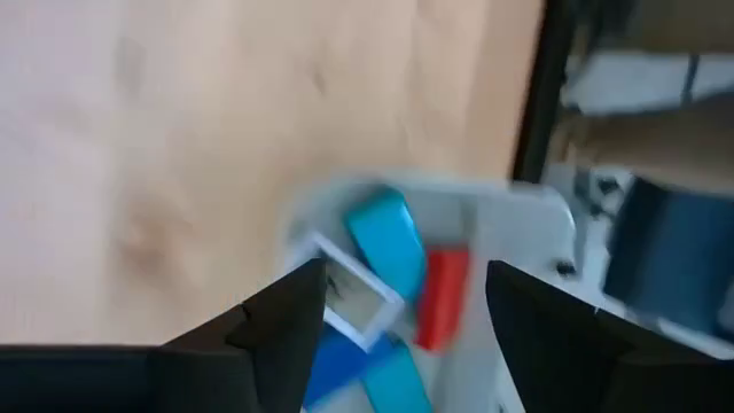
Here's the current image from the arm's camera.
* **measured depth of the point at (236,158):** 19.0 cm.
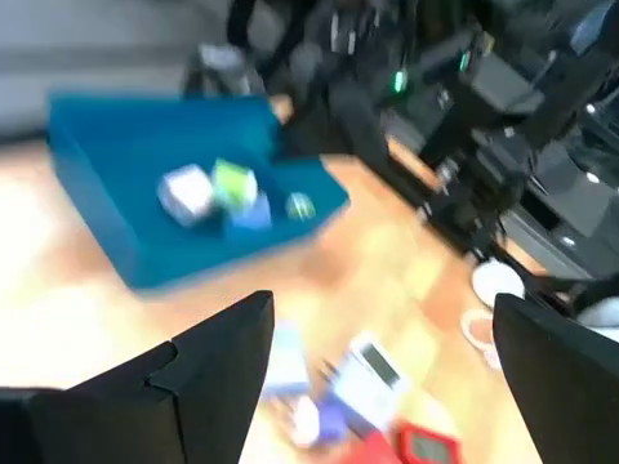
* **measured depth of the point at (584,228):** 89.7 cm.
